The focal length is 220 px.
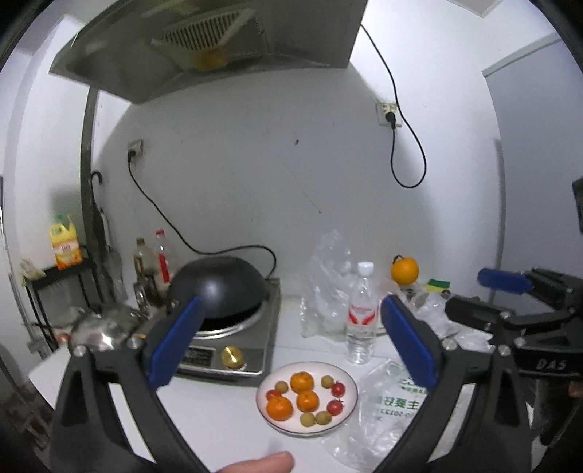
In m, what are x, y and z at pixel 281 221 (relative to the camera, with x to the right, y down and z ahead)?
(-0.028, -0.045, 0.747)

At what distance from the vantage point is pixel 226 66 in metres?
0.63

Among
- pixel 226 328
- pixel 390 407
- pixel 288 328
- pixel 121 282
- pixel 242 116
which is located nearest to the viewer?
pixel 390 407

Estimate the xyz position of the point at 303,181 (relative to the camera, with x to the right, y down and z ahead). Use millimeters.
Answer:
(45, -176, 718)

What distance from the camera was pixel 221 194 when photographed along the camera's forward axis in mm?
745

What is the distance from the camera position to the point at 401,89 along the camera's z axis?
623 mm

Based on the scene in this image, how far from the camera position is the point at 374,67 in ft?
2.02

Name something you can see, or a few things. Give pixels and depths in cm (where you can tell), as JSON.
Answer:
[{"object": "black wok", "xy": [222, 287], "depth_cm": 51.8}, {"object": "white plate", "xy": [348, 382], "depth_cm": 33.8}, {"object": "induction cooker", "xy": [233, 349], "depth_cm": 36.5}, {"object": "large orange", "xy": [405, 270], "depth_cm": 62.8}, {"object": "water bottle", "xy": [363, 313]}]

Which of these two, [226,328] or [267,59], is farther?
[267,59]

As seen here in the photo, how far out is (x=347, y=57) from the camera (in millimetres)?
548

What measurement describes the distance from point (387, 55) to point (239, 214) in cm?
85.9

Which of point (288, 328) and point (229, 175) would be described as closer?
point (288, 328)

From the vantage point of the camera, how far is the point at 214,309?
19.01 inches

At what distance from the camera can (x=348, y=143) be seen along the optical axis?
0.68 meters

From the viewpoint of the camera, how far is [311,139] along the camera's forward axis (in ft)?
2.26

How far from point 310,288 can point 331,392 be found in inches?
10.37

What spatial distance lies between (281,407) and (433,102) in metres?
1.03

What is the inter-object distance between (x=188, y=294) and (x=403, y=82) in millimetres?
1001
